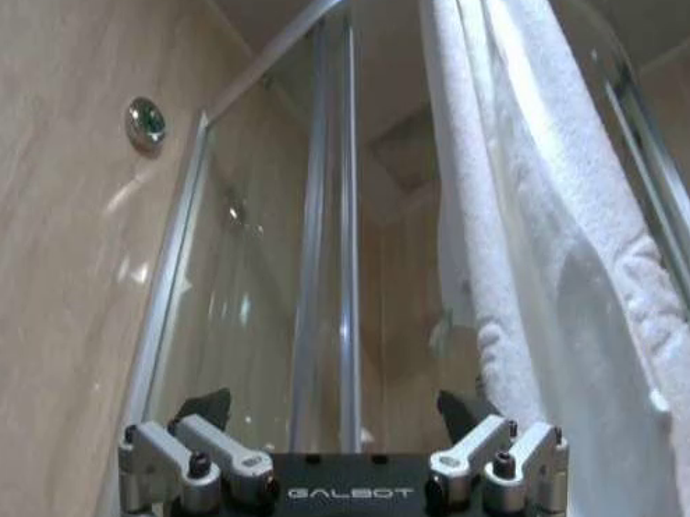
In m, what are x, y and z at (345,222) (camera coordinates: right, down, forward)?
(-0.001, -0.039, 0.660)

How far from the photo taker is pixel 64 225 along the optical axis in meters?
0.76

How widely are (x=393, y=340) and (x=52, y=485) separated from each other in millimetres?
1079

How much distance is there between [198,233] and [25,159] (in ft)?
1.11

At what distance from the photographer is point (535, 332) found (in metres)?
0.39

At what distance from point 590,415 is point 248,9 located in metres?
1.24

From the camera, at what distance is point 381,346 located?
1548 mm

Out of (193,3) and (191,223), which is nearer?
(191,223)

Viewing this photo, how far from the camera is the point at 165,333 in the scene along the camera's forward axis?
820 mm

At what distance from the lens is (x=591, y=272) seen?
1.219 feet

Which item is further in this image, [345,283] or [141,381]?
[141,381]

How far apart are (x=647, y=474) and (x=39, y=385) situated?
0.73m

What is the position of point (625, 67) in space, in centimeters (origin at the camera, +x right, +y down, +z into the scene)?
(58.6, -30.1, 99.1)

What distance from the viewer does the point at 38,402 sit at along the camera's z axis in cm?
63.9

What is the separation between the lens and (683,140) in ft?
4.21

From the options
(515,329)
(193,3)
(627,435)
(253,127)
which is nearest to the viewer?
(627,435)

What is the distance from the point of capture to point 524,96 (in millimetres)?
537

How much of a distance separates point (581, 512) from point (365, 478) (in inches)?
10.17

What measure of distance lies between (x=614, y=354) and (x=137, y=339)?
2.409 feet

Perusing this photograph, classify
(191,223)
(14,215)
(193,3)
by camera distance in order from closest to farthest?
(14,215) → (191,223) → (193,3)

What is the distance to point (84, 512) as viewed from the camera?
64.9 cm

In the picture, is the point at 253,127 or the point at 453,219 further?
the point at 253,127

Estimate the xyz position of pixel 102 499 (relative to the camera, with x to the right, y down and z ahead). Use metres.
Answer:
(-0.373, 0.278, 0.674)
